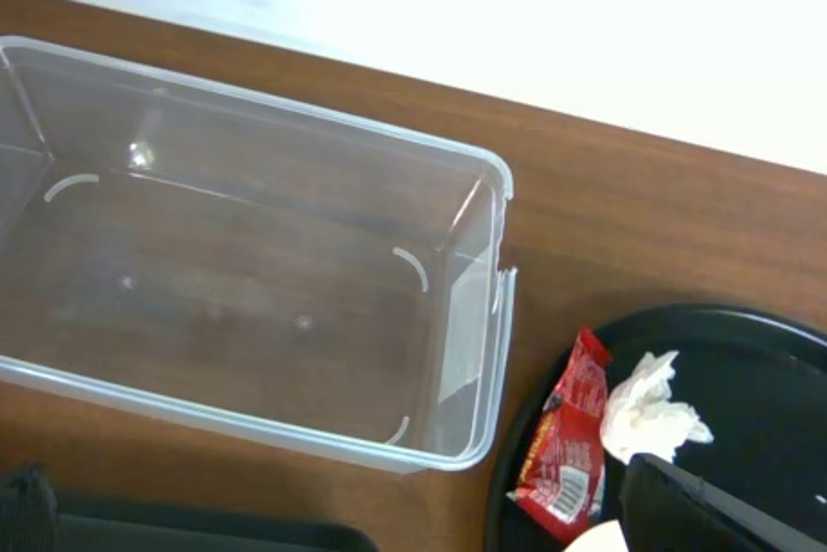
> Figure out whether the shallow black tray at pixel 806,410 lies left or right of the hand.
Right.
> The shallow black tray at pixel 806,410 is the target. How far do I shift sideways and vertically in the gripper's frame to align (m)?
0.322 metres to the right and 0.185 metres down.
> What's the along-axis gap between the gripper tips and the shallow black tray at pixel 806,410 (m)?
0.252 metres.
